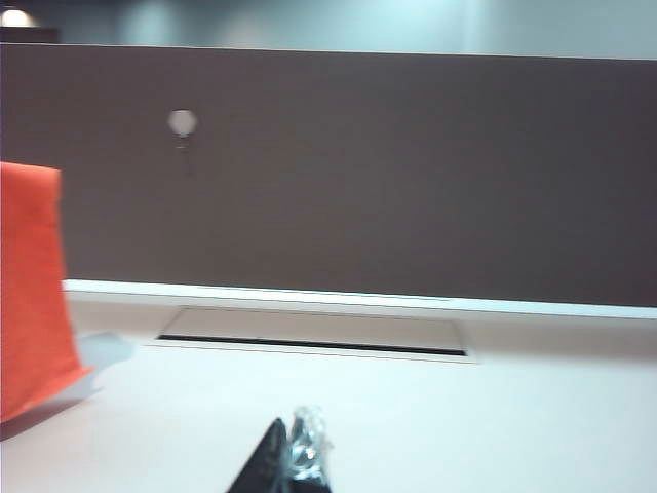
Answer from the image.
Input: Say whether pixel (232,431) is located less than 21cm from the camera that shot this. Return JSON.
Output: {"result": false}
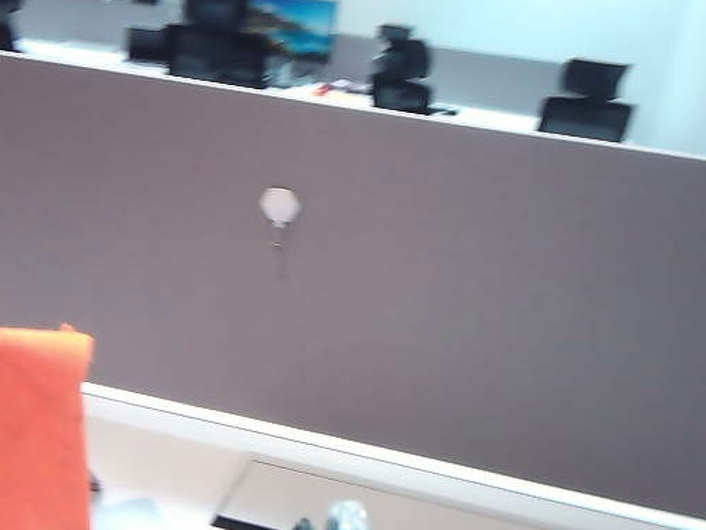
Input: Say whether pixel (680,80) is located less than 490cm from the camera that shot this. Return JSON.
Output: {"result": true}
